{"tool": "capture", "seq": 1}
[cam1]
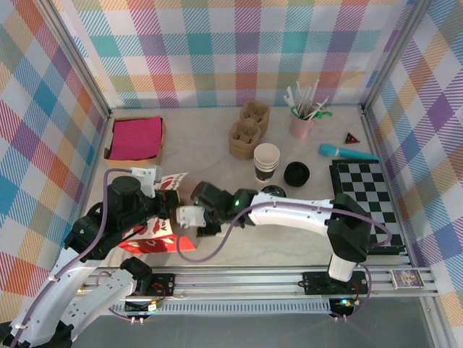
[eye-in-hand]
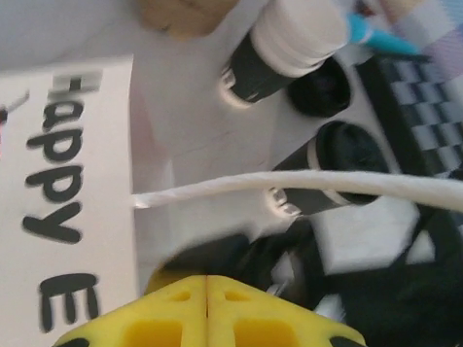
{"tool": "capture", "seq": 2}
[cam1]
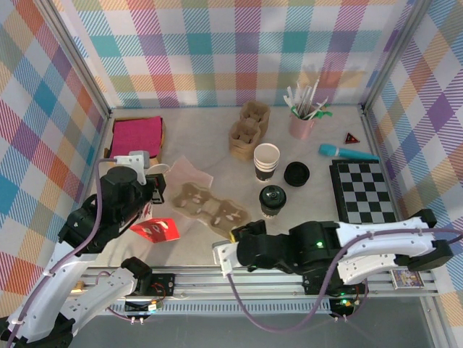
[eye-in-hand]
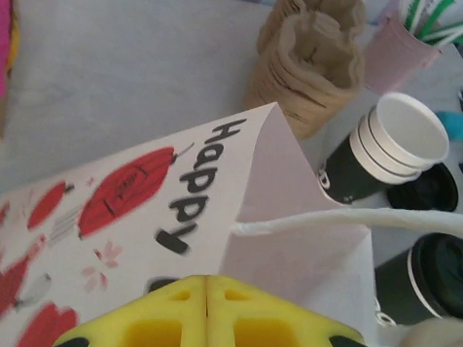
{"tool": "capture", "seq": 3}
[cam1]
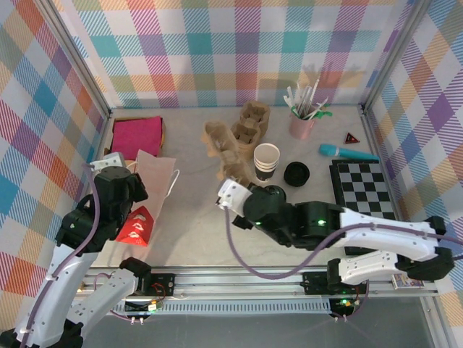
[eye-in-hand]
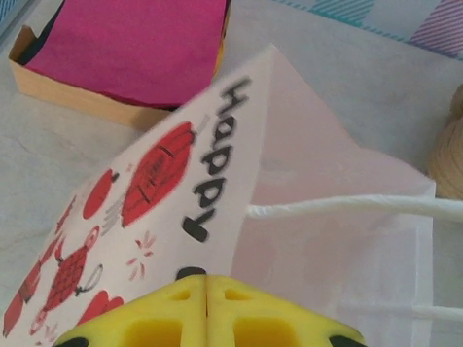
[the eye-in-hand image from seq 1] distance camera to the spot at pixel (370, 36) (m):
0.657
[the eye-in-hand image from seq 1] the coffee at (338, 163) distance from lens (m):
0.355
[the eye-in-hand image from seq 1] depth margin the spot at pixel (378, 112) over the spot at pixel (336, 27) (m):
0.233
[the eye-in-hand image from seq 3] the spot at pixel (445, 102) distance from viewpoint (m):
0.588
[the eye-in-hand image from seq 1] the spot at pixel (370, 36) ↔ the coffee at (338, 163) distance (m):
0.401
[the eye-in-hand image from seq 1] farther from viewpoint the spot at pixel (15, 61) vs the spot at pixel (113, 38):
spot at pixel (113, 38)
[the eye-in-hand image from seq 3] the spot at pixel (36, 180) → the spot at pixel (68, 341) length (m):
0.365
